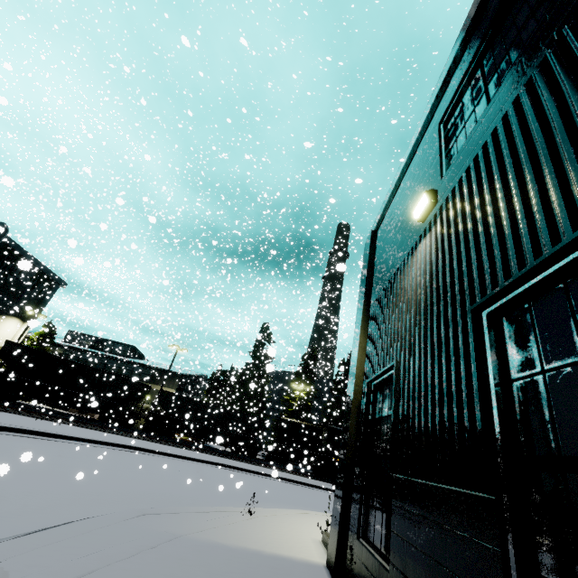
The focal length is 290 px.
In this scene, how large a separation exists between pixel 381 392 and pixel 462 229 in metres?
3.37

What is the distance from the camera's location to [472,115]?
4176mm

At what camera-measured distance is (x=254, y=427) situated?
1292 inches

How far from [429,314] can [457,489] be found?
195cm

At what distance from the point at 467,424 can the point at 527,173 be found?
88.2 inches

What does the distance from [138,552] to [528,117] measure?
6824 millimetres

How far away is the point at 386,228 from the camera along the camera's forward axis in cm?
745

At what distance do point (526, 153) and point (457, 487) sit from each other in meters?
2.95

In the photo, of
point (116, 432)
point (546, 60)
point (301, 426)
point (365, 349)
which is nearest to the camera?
point (546, 60)

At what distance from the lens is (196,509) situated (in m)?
6.71

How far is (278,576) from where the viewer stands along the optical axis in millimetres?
4359

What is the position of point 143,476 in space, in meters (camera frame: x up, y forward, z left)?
(-6.84, 10.55, 5.32)

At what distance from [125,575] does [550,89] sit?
6535 millimetres

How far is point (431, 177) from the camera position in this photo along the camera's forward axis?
491 centimetres

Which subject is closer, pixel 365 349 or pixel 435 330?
pixel 435 330

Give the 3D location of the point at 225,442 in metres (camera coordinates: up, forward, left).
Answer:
(-16.50, 31.16, 6.86)

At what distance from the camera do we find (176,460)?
58.2 ft

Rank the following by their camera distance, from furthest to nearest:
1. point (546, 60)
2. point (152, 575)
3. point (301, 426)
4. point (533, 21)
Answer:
1. point (301, 426)
2. point (152, 575)
3. point (533, 21)
4. point (546, 60)

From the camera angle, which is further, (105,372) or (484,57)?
(105,372)

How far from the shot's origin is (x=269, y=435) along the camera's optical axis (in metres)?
44.6

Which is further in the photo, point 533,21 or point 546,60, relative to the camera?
point 533,21

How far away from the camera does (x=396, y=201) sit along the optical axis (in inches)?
273

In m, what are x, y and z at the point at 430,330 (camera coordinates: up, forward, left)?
(-0.53, 3.67, -1.80)
